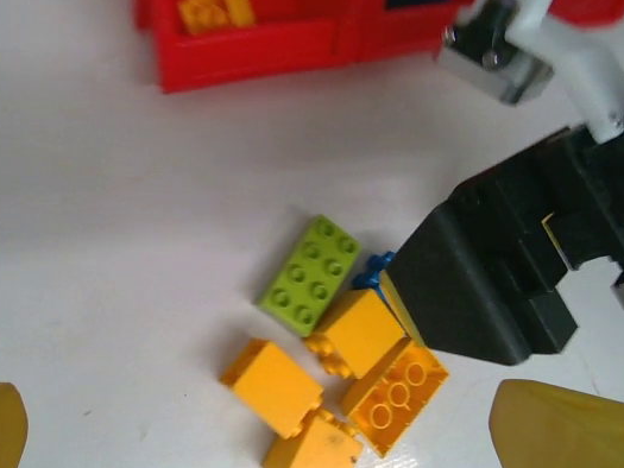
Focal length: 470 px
[request] As pictured, are the gripper fingers to the left or the right of the green brick at pixel (313,273)?
[reply] left
[request] Image-space vertical direction needed to move the yellow brick at pixel (265,378) onto the green brick at pixel (313,273): up or down?
[reply] up
